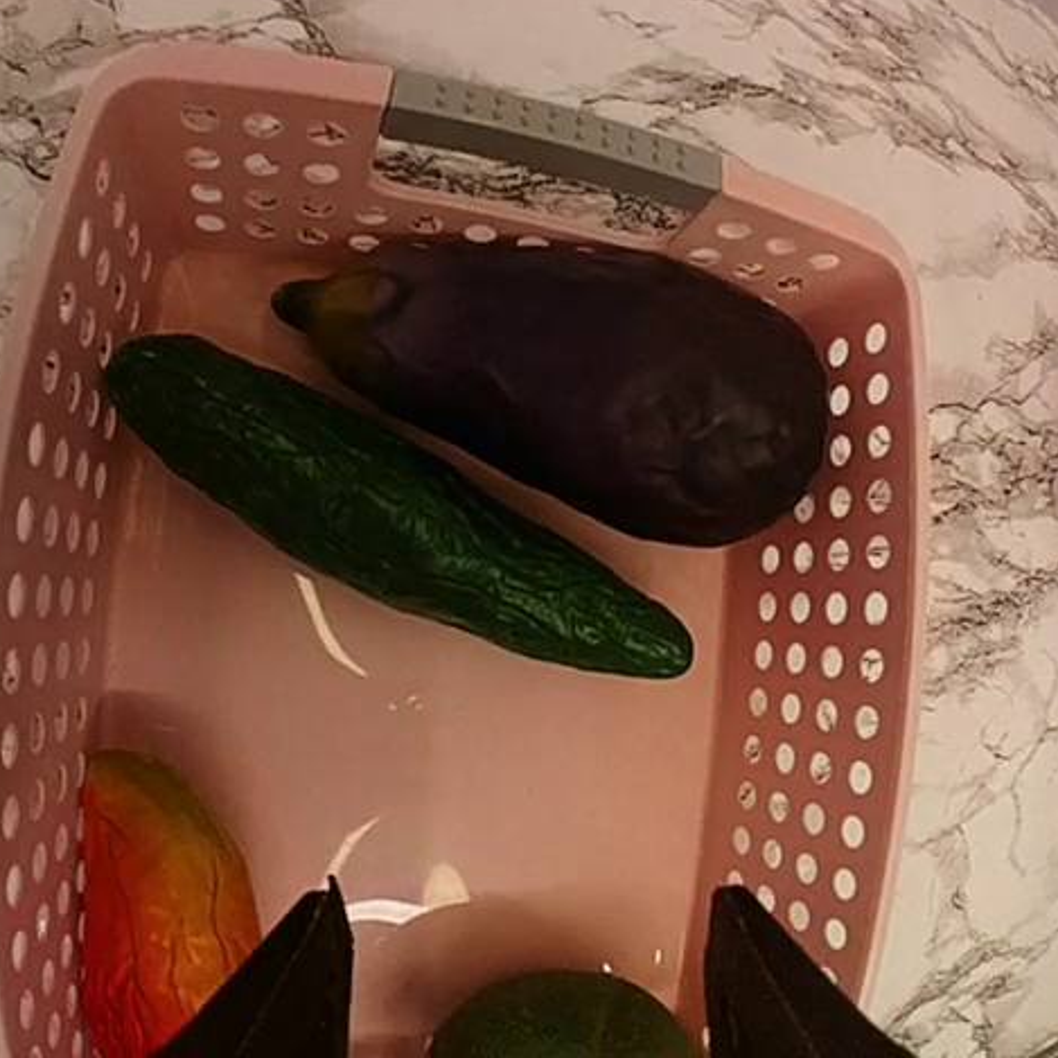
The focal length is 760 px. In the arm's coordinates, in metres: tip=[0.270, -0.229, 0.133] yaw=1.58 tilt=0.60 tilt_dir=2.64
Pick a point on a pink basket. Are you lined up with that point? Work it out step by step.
Pink basket: at (513, 815)
Going straight down, the gripper lands at: (394, 754)
Offset right in the picture ≈ 0.035 m
Offset up in the picture ≈ -0.021 m
Picture right, in the arm's axes = (cos(yaw), sin(yaw)) = (cos(1.58), sin(1.58)) = (-0.009, 1.000)
Picture up, in the arm's axes = (-sin(yaw), cos(yaw)) = (-1.000, -0.009)
Move = offset right · picture right + offset up · picture up = 0.035 · (-0.009, 1.000) + (-0.021) · (-1.000, -0.009) = (0.021, 0.035) m
New position = tip + move = (0.270, -0.229) + (0.021, 0.035) = (0.291, -0.194) m
Distance to move = √(0.021² + 0.035²) = 0.041 m
Lined up (within 0.02 m)? 0.041 ≥ 0.02, so no
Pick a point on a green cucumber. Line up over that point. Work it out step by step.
Green cucumber: at (348, 495)
Going straight down, the gripper lands at: (394, 754)
Offset right in the picture ≈ -0.015 m
Offset up in the picture ≈ 0.069 m
Picture right, in the arm's axes = (cos(yaw), sin(yaw)) = (cos(1.58), sin(1.58)) = (-0.009, 1.000)
Picture up, in the arm's axes = (-sin(yaw), cos(yaw)) = (-1.000, -0.009)
Move = offset right · picture right + offset up · picture up = -0.015 · (-0.009, 1.000) + 0.069 · (-1.000, -0.009) = (-0.069, -0.016) m
New position = tip + move = (0.270, -0.229) + (-0.069, -0.016) = (0.201, -0.245) m
Distance to move = √((-0.069)² + (-0.016)²) = 0.071 m
Already lined up (within 0.02 m)? 0.071 ≥ 0.02, so no
